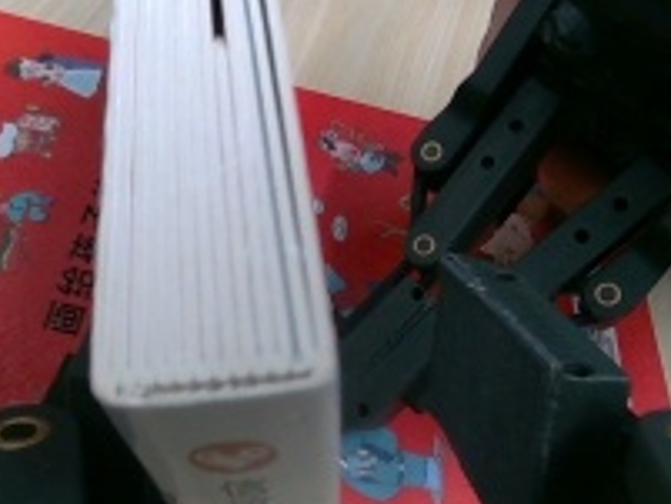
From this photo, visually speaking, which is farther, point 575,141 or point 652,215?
point 575,141

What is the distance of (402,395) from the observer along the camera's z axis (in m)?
0.17

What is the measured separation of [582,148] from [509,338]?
11.1 cm

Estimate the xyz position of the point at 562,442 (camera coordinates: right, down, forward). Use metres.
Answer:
(0.022, 0.019, 0.075)

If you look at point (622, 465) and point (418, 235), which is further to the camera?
point (418, 235)

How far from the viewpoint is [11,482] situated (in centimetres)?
5.9

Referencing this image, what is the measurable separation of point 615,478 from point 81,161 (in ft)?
0.58

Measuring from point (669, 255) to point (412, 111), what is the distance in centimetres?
14.6

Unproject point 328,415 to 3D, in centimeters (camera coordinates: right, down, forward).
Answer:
(-0.1, 1.5, 6.6)

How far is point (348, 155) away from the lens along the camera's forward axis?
0.24 m

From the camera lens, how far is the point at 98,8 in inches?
10.69

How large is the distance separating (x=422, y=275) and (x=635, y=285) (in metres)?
0.04

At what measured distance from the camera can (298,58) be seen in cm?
28.6

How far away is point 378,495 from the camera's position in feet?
0.58

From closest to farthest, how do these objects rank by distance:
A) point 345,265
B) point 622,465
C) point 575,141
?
point 622,465 < point 575,141 < point 345,265

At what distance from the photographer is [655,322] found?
25.3cm

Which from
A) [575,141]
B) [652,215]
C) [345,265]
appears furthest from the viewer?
[345,265]

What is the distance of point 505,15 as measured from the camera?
0.18 m

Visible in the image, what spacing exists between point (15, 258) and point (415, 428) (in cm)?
11.5

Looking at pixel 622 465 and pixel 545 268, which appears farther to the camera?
pixel 545 268

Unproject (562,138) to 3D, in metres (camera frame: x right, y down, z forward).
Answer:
(0.053, -0.027, 0.181)

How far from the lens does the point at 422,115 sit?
284 millimetres
